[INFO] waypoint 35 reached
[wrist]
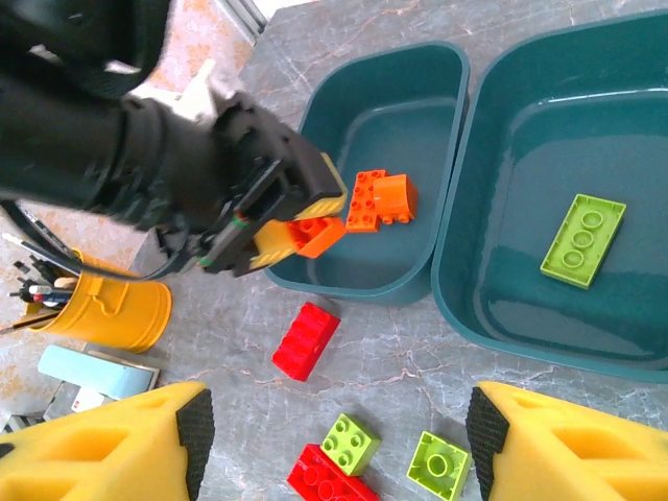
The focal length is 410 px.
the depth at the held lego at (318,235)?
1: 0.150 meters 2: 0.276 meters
2
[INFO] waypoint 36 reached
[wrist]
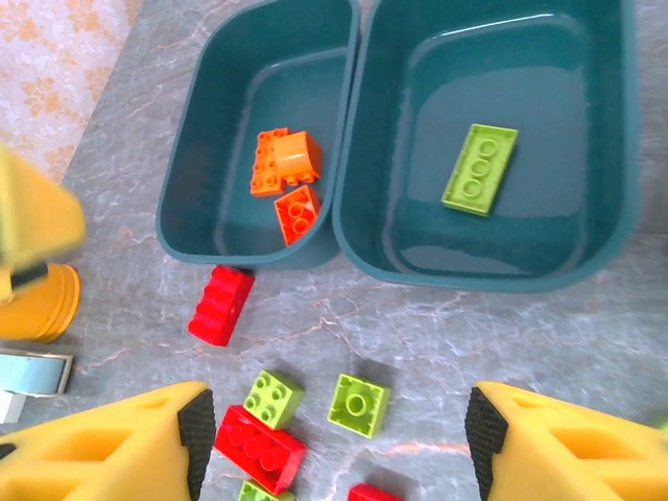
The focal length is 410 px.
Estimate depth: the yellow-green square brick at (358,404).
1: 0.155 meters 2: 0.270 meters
2
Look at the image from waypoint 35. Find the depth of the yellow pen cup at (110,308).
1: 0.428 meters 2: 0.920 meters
1
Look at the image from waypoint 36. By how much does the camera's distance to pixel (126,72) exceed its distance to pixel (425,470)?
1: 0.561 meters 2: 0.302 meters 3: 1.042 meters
2
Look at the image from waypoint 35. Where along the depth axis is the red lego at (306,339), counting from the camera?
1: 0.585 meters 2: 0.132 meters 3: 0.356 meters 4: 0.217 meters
3
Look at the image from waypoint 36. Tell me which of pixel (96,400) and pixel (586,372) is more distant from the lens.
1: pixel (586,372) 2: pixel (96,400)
2
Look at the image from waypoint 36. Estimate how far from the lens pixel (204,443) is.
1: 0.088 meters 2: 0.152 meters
1
